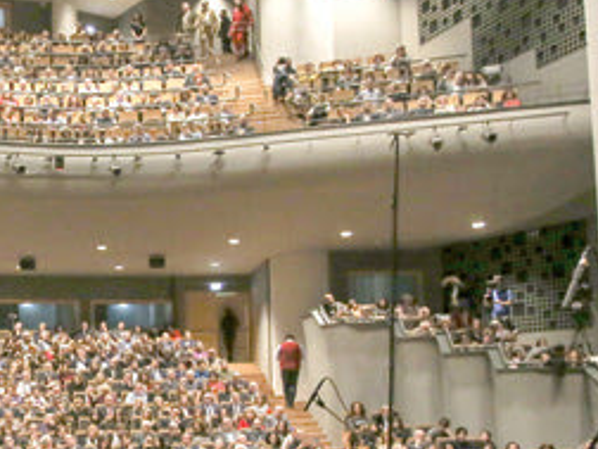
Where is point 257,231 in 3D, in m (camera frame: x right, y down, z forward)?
(-0.80, 0.14, 20.24)

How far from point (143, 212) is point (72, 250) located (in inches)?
124

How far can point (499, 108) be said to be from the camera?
54.4 feet

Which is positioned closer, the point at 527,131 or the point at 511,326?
the point at 527,131

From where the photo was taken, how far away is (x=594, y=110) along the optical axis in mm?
15140

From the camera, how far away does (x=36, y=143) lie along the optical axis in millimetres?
17030

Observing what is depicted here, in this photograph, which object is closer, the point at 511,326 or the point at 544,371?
the point at 544,371

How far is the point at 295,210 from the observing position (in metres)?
18.9

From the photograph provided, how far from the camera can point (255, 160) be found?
56.4ft

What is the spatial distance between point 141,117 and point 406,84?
14.0 ft

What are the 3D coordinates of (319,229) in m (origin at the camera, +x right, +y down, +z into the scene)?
(0.32, 0.10, 20.27)

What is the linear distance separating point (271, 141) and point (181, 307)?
27.7 ft

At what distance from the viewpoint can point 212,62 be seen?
22.6m

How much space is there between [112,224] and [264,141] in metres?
3.66

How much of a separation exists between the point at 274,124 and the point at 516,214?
15.1ft

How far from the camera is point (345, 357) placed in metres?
17.9

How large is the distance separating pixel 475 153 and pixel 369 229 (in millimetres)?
4291

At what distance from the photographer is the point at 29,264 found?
22.2 m

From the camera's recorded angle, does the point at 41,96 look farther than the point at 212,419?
Yes

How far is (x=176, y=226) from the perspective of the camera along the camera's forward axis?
64.1 feet

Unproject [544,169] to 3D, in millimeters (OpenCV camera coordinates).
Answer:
(3571, -790, 17232)
